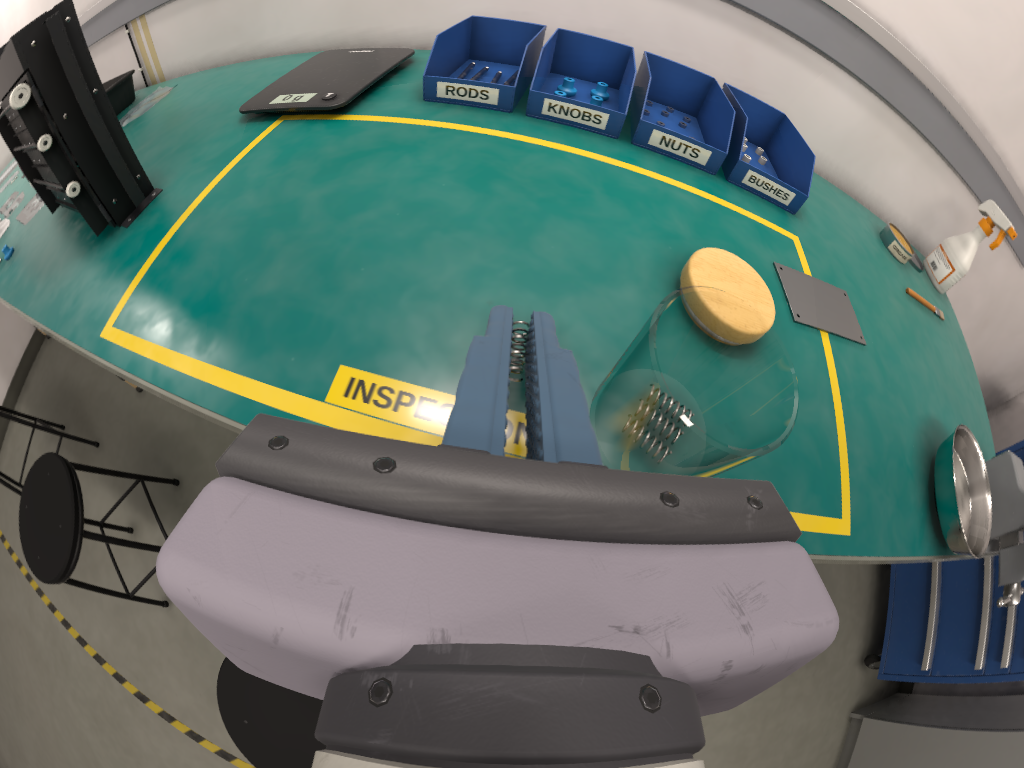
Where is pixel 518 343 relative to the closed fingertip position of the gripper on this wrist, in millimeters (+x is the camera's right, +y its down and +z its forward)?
(-1, 8, -5)

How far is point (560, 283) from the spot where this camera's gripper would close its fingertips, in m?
0.071

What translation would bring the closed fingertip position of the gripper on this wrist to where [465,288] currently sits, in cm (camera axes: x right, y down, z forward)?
(-3.4, -3.3, 4.0)

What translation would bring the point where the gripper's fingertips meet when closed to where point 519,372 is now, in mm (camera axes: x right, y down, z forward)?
(0, 23, -2)

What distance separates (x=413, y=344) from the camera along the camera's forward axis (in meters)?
0.225

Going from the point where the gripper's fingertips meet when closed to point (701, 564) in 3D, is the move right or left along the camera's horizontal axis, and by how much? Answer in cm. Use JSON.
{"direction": "right", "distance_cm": 3.0}

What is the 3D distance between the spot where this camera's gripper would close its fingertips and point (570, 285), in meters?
0.074

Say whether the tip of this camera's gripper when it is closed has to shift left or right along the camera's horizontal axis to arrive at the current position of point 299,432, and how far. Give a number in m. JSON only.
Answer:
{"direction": "left", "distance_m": 0.049}

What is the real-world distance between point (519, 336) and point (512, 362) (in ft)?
0.048

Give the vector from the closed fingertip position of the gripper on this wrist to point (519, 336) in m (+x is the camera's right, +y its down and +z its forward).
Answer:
(0.000, 0.004, -0.003)

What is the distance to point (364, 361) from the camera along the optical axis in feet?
0.711

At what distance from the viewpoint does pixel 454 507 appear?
0.066 metres

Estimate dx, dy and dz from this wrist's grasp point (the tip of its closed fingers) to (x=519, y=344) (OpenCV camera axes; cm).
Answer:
(0.0, 0.8, -0.5)

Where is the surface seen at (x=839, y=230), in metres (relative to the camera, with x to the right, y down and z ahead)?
(0.457, -0.214, 0.380)

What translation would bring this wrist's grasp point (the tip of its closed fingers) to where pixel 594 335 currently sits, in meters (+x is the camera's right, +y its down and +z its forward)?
(0.048, -0.002, 0.037)

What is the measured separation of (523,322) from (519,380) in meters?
0.032

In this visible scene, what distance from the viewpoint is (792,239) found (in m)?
0.337

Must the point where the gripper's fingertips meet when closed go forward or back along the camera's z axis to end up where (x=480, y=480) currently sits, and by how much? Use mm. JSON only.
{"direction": "back", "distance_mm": 133}

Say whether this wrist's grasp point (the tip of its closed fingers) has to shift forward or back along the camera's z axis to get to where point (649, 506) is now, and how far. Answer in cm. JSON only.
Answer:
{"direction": "back", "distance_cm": 13.3}
